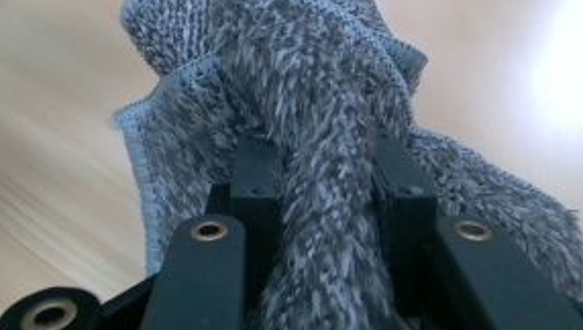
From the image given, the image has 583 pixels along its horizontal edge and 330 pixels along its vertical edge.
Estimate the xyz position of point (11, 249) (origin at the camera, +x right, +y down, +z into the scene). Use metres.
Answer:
(-0.110, 0.033, 0.173)

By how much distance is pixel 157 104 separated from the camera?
0.369 ft

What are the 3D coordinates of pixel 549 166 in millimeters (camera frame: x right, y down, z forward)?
(104, 0, 182)

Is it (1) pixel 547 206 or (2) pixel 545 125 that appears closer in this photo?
(1) pixel 547 206

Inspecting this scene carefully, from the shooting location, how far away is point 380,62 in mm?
105

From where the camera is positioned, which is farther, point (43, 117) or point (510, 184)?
point (43, 117)

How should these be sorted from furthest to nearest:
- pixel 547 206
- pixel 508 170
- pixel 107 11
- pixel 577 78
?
1. pixel 107 11
2. pixel 577 78
3. pixel 508 170
4. pixel 547 206

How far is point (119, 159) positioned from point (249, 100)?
11.7 cm

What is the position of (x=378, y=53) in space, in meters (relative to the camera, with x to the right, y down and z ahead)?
(0.021, -0.027, 0.106)

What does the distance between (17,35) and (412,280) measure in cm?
28.1

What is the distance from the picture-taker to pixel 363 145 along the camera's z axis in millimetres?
86

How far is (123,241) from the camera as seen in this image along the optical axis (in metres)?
0.172

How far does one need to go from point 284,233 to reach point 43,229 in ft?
0.464

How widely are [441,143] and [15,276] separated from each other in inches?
6.25

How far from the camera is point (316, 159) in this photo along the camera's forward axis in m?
0.083

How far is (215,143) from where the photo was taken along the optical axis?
4.30 inches

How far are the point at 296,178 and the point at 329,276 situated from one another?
0.064 feet

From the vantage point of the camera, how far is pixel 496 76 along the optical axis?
0.706 ft

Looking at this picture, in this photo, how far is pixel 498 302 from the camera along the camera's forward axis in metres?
0.058

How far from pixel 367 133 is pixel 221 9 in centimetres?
5.7

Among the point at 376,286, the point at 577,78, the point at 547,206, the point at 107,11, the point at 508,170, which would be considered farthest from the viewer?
the point at 107,11

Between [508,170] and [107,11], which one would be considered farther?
[107,11]

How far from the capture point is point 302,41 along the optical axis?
0.096 metres
